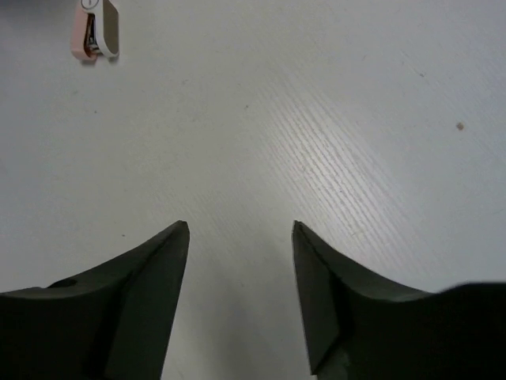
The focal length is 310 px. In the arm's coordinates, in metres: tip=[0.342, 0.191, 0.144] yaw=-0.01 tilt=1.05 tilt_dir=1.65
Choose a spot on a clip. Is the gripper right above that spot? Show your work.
Clip: pixel (96, 36)
Spot straight below the gripper: (268, 235)
Offset right in the picture ≈ -0.166 m
Offset up in the picture ≈ 0.192 m
Picture right, in the arm's axes = (cos(yaw), sin(yaw)) = (cos(-0.01), sin(-0.01)) = (1.000, -0.010)
Picture up, in the arm's axes = (-sin(yaw), cos(yaw)) = (0.010, 1.000)
Move = offset right · picture right + offset up · picture up = -0.166 · (1.000, -0.010) + 0.192 · (0.010, 1.000) = (-0.164, 0.194) m
Target = tip + move = (0.342, 0.191) + (-0.164, 0.194) = (0.178, 0.385) m
Distance to move = √((-0.164)² + 0.194²) = 0.254 m
Lined up (within 0.02 m)? 0.254 ≥ 0.02, so no
